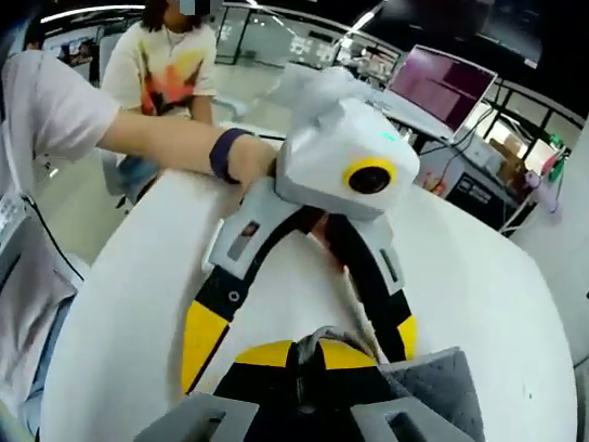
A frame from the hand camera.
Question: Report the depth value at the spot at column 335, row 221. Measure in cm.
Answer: 16.5 cm.

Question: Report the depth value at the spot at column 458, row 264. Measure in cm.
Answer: 30.1 cm.

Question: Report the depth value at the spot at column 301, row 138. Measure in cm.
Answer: 11.5 cm.

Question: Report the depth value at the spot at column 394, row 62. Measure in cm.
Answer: 475.5 cm.

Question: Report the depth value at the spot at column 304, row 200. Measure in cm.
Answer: 14.0 cm.

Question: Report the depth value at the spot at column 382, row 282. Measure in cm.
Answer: 14.8 cm.

